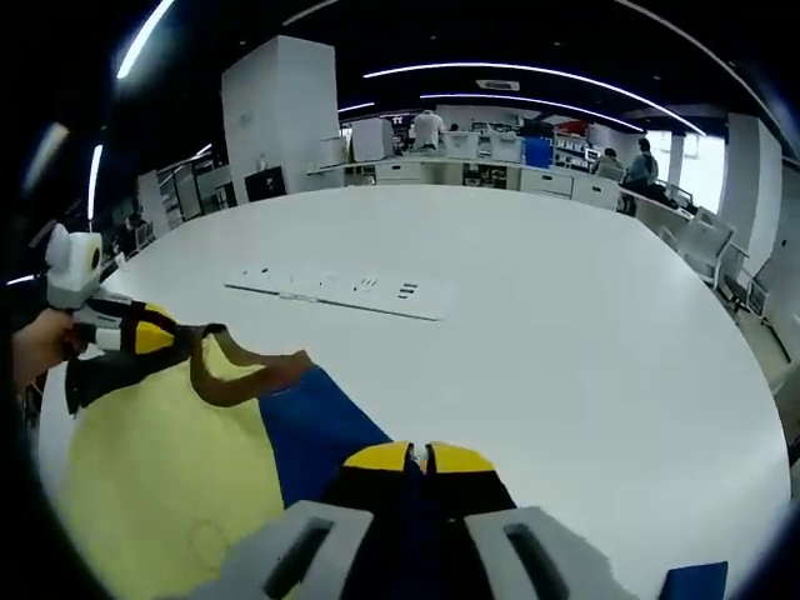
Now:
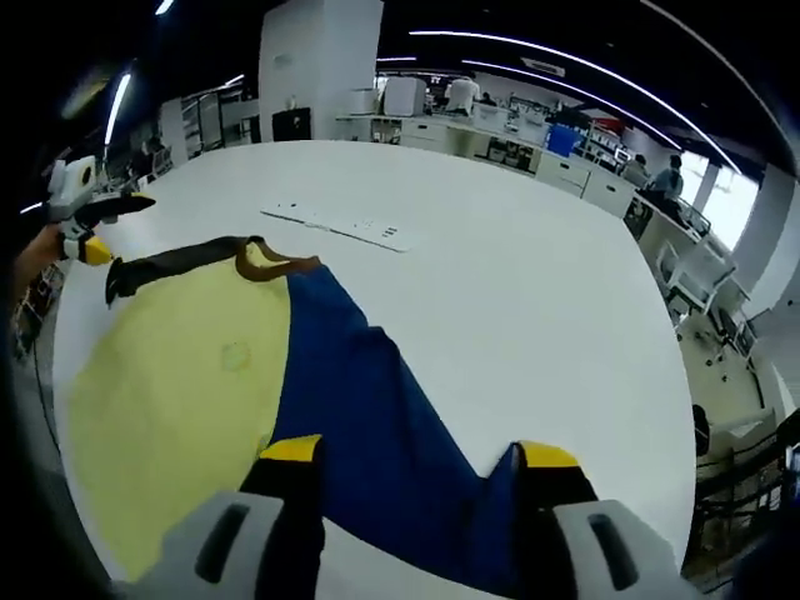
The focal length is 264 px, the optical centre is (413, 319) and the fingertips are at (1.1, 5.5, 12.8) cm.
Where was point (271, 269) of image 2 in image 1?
[241, 382]
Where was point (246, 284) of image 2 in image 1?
[208, 412]
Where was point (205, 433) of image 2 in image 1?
out of view
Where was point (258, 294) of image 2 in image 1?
[224, 431]
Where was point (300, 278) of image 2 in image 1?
[283, 396]
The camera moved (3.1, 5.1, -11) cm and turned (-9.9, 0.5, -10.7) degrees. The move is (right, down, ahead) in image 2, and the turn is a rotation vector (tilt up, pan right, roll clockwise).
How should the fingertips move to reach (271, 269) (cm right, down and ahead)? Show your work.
Match in image 1: (241, 382)
Lens distortion: too large to triangulate
Depth by eye ≈ 26.0 cm
Right of the camera ≈ -15.7 cm
Down from the camera ≈ -5.6 cm
Offset = (right, down, depth) − fingertips = (-15.7, -5.6, 26.0) − (1.1, 5.5, 12.8) = (-16.8, -11.1, 13.2) cm
Would the fingertips close on that exact spot? no
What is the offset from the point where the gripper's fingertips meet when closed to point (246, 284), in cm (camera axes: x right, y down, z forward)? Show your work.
Match in image 1: (208, 412)
Lens distortion: too large to triangulate
Depth by eye ≈ 25.2 cm
Right of the camera ≈ -18.7 cm
Down from the camera ≈ -3.9 cm
Offset = (right, down, depth) − fingertips = (-18.7, -3.9, 25.2) − (1.1, 5.5, 12.8) = (-19.8, -9.4, 12.4) cm
Would the fingertips close on that exact spot? no
